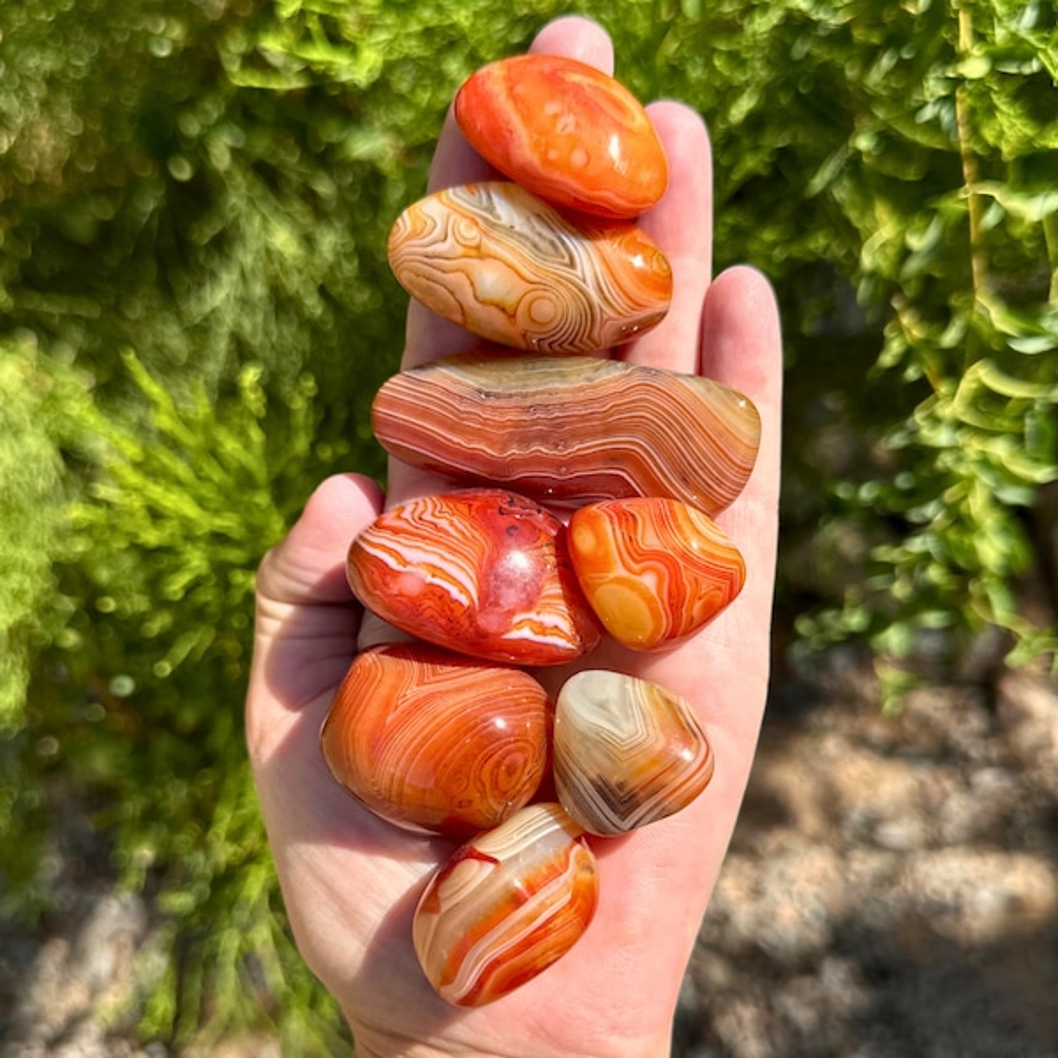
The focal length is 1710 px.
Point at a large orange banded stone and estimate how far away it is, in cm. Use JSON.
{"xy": [565, 133], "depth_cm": 29.8}
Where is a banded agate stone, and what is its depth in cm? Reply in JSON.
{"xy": [570, 429], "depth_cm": 30.4}
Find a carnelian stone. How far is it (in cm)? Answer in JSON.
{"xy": [475, 577], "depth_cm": 29.0}
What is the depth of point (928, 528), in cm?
32.9
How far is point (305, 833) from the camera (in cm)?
30.6
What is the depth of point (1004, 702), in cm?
39.8
